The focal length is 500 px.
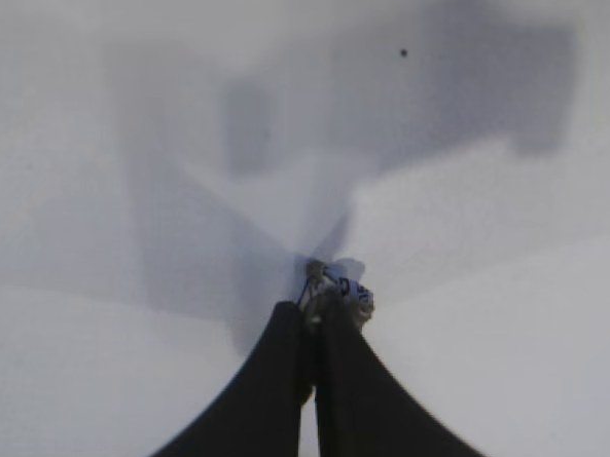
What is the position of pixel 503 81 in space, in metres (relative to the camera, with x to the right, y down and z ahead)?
(0.042, -0.031, 0.105)

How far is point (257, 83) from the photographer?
102 mm

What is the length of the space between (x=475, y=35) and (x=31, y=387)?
5.52 inches

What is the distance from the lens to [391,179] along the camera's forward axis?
4.52 inches

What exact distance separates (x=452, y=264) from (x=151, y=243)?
0.07 m

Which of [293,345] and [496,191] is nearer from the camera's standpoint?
[293,345]

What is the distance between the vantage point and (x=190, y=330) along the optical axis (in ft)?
0.44

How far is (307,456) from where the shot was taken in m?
0.16

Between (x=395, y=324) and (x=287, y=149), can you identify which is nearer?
(x=287, y=149)

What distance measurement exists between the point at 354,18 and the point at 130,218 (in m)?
0.07

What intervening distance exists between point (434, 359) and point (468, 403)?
2.1 centimetres

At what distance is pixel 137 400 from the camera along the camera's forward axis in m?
0.14

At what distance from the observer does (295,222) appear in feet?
0.39

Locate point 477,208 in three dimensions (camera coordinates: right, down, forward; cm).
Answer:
(4.1, -0.5, 12.0)

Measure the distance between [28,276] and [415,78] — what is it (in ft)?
0.33

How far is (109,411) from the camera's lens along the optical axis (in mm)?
145

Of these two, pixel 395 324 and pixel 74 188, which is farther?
pixel 395 324

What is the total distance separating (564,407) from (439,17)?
4.85 inches

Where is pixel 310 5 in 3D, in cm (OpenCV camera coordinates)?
(0.1, -4.3, 9.6)

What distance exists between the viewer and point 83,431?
0.487 ft

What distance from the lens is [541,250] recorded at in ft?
0.42
